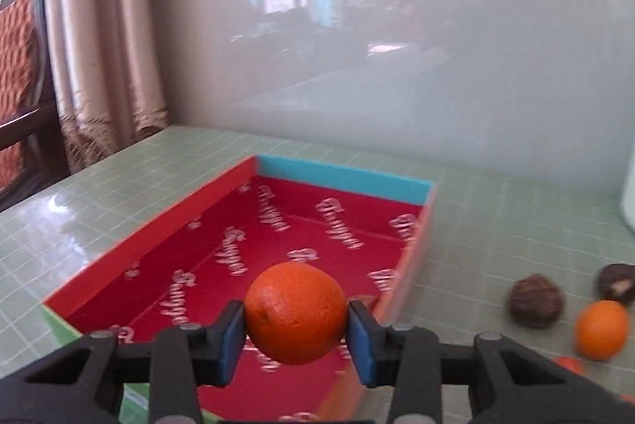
[request] How far should the jaws open to grab the round orange fruit located at 295,304?
[reply] About 3.1 cm.
[request] Please compare the shallow red cardboard tray located at 352,223 and the smaller orange located at 604,324 and say which is nearer to the camera.
[reply] The smaller orange.
